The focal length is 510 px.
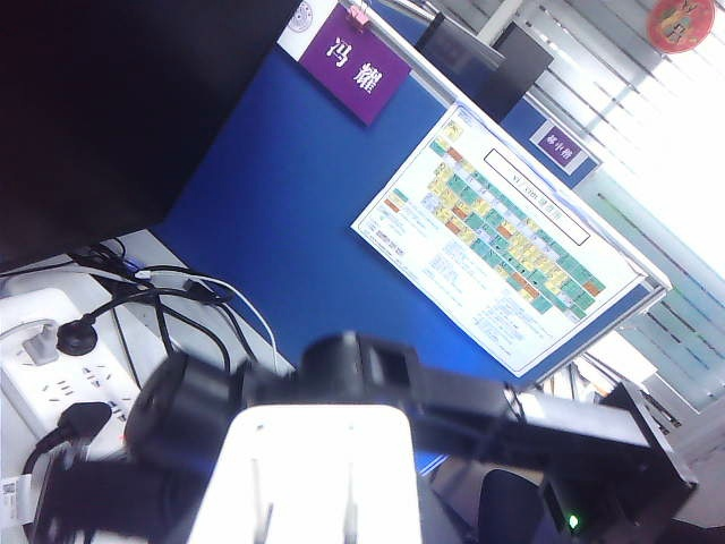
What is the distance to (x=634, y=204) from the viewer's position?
5.618 feet

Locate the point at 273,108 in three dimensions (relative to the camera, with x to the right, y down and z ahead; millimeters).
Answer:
(-131, -219, 683)

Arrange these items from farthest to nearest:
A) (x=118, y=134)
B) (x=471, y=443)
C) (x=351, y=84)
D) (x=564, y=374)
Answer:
(x=564, y=374) > (x=351, y=84) > (x=118, y=134) > (x=471, y=443)

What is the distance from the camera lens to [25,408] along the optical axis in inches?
17.57

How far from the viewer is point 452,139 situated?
614mm

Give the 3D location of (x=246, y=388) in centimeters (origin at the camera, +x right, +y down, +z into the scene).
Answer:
(-7.3, 6.7, 30.0)

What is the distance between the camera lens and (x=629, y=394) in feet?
1.39

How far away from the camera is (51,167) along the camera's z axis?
0.34m

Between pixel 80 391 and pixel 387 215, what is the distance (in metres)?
0.39

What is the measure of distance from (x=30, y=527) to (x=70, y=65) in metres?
0.34

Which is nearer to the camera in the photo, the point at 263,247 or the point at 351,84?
the point at 351,84

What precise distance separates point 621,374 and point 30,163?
1839 mm

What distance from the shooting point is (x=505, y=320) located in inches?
25.72

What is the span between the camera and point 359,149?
65.8 centimetres

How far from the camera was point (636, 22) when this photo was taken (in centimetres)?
160.8

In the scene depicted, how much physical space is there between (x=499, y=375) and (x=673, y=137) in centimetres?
135.1

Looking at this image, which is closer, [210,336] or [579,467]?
[579,467]

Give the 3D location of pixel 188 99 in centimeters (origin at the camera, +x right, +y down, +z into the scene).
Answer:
(-14.1, -13.4, 39.7)

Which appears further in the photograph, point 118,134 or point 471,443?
point 118,134

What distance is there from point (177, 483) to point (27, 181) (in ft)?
0.70

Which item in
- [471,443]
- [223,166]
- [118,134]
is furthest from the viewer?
[223,166]

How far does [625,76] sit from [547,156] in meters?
0.33

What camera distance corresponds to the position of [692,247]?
5.511 feet
